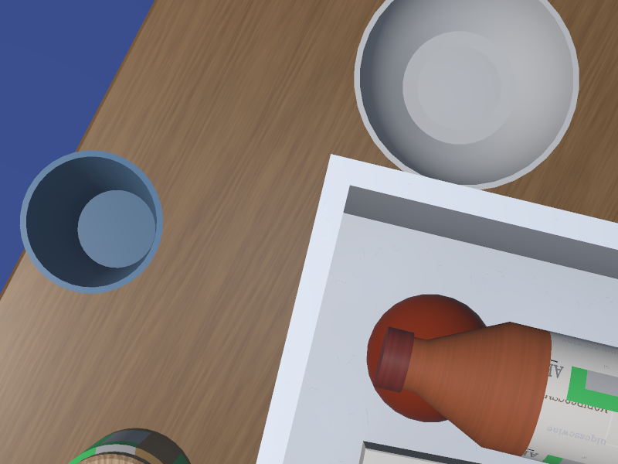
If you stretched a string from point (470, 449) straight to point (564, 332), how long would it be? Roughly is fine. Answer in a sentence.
The direct distance between point (470, 449) and point (564, 332) works out to 82 mm.

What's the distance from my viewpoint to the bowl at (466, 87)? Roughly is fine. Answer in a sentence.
From the lens, the bowl at (466, 87) is about 803 mm away.

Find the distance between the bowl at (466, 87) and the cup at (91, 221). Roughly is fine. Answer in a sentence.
As the crow flies, the bowl at (466, 87) to the cup at (91, 221) is 218 mm.

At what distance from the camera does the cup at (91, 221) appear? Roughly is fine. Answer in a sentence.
The picture puts the cup at (91, 221) at a depth of 801 mm.

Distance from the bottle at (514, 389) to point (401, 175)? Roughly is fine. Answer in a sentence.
The real-world distance between point (401, 175) and the bottle at (514, 389) is approximately 147 mm.

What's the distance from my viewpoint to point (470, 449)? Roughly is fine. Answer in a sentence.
Relative to the camera, point (470, 449) sits at a depth of 797 mm.

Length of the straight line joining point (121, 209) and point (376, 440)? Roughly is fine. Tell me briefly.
The distance of point (121, 209) from point (376, 440) is about 187 mm.

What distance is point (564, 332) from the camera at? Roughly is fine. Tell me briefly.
Along the camera's viewing axis, point (564, 332) is 800 mm out.

